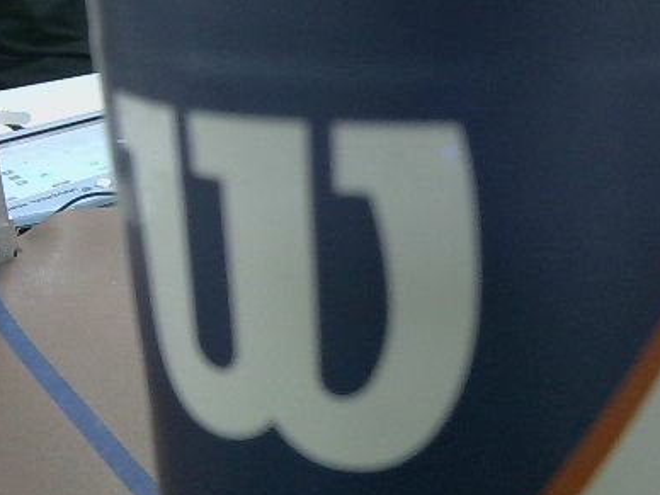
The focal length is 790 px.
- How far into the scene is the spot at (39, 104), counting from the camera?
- About 104.9 centimeters
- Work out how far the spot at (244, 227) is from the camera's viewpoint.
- About 12.9 centimeters
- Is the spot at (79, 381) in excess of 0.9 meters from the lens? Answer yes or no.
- No
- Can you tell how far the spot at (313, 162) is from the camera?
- About 12.1 centimeters
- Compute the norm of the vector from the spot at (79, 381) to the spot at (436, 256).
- About 30.5 centimeters
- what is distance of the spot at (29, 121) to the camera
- About 98.0 centimeters
